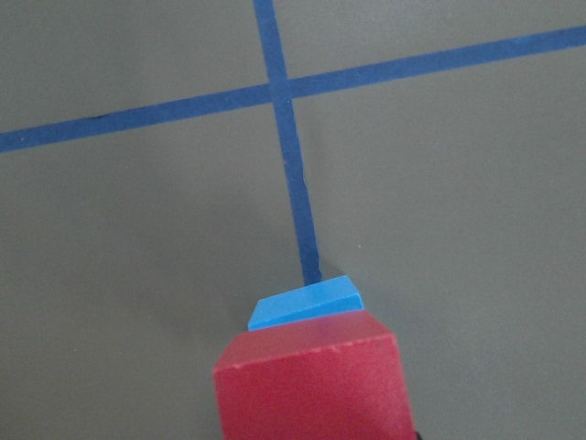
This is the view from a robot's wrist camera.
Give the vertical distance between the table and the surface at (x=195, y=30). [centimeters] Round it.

0 cm.

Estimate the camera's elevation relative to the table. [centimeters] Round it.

22 cm.

